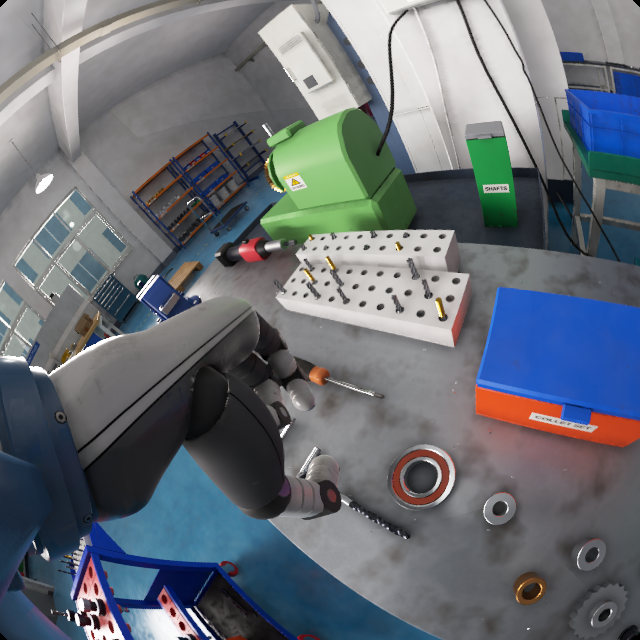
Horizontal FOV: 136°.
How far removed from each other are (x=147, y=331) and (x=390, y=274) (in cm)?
40.3

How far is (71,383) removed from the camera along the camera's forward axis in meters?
0.053

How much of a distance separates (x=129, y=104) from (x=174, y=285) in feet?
17.475

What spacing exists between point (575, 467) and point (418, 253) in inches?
14.68

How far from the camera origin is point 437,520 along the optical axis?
22.3 cm

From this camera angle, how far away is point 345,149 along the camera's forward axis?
0.499m

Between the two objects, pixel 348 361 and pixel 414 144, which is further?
pixel 414 144

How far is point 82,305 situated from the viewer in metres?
2.539

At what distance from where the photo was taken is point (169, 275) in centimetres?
489.2

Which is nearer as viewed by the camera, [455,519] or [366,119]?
[455,519]

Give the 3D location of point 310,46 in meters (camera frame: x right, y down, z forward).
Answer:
(-0.063, -1.821, 1.134)

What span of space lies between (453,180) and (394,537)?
98.1 centimetres

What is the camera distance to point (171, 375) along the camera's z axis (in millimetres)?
81

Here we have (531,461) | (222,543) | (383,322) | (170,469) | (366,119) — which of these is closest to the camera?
(531,461)

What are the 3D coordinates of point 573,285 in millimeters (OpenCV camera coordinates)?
(388, -53, 281)

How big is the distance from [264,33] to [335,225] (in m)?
1.933

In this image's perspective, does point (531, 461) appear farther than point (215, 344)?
Yes

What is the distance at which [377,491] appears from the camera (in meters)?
0.280

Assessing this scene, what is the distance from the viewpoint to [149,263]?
214.32 inches

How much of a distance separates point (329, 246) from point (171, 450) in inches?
20.19

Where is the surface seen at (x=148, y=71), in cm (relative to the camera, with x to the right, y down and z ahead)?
(-390.5, -565.8, 333.7)

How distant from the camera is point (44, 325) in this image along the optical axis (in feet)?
7.071

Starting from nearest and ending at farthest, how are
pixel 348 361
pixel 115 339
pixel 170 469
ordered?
1. pixel 115 339
2. pixel 348 361
3. pixel 170 469
